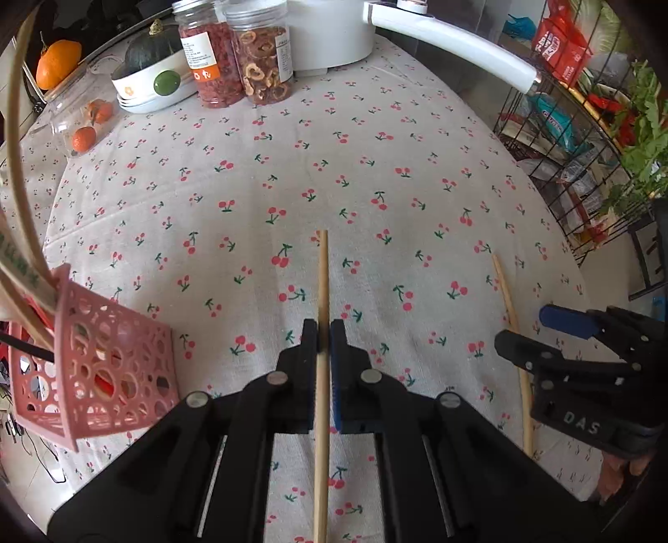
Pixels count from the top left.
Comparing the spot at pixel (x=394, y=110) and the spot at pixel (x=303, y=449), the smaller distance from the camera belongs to the spot at pixel (x=303, y=449).
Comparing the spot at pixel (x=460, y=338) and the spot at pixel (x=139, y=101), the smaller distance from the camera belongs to the spot at pixel (x=460, y=338).
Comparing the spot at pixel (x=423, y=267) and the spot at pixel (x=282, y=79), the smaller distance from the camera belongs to the spot at pixel (x=423, y=267).
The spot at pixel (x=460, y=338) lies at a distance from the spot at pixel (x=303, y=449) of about 0.124 m.
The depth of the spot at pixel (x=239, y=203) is 0.191 m.
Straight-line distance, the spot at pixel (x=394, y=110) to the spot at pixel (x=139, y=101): 0.309 m.
